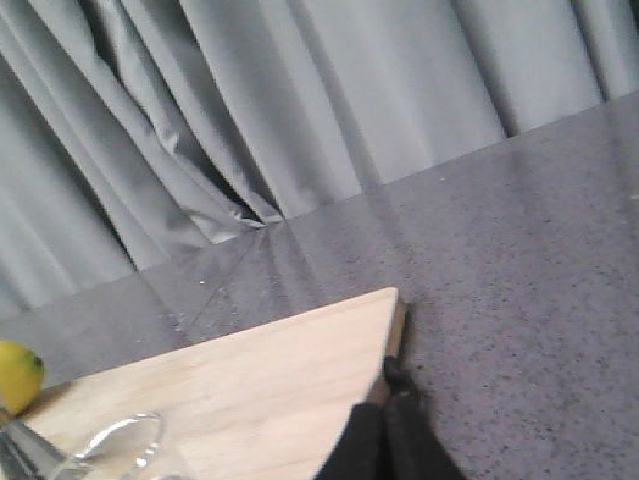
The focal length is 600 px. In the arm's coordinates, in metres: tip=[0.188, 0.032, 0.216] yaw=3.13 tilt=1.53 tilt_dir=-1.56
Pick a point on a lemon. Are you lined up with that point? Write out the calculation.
Lemon: at (17, 365)
Where the gripper would land if it went straight down: below the image
Offset right in the image ≈ -0.313 m
Offset up in the image ≈ 0.295 m
Image right, in the arm's axes = (cos(yaw), sin(yaw)) = (cos(3.13), sin(3.13)) = (-1.000, 0.012)
Image up, in the arm's axes = (-sin(yaw), cos(yaw)) = (-0.012, -1.000)
Move = offset right × image right + offset up × image up = -0.313 × (-1.000, 0.012) + 0.295 × (-0.012, -1.000) = (0.309, -0.299) m
Goal = tip + move = (0.188, 0.032) + (0.309, -0.299) = (0.497, -0.267) m
Length of the move = √(0.309² + (-0.299)²) = 0.430 m
Lined up (within 0.02 m)? 0.430 ≥ 0.02, so no
